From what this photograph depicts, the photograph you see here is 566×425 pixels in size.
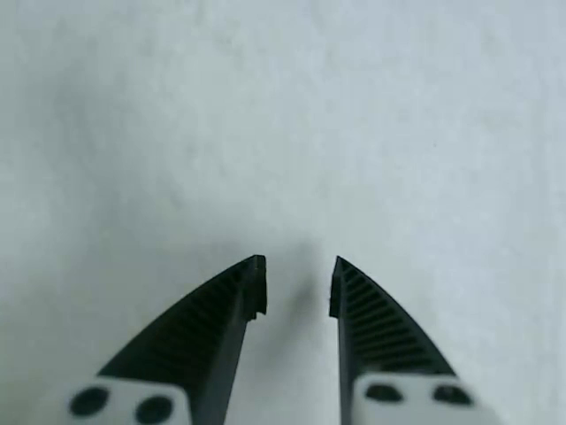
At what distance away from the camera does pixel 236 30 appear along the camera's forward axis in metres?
0.148

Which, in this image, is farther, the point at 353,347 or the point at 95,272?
the point at 95,272

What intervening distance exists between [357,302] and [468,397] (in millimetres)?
36

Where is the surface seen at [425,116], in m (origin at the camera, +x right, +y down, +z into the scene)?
(0.048, -0.034, 0.142)

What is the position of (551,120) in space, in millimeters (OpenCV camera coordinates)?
(92, -32, 141)

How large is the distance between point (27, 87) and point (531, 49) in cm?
18.5

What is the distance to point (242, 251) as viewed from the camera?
140mm

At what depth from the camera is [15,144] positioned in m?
0.145

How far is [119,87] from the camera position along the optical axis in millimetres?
147

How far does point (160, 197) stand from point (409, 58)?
0.103 m

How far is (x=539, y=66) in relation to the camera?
0.143 m

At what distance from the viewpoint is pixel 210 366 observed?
86mm

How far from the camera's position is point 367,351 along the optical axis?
91 mm

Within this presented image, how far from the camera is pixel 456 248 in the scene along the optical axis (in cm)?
13.8

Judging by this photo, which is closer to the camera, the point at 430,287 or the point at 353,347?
the point at 353,347

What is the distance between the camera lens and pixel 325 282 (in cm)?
13.9

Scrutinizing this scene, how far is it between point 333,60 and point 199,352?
0.110m

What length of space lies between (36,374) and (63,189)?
0.064 meters

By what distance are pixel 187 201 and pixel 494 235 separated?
0.353 feet

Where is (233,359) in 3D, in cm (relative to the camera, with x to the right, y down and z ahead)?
(-1.5, 3.8, 10.5)

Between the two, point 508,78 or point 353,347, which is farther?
point 508,78
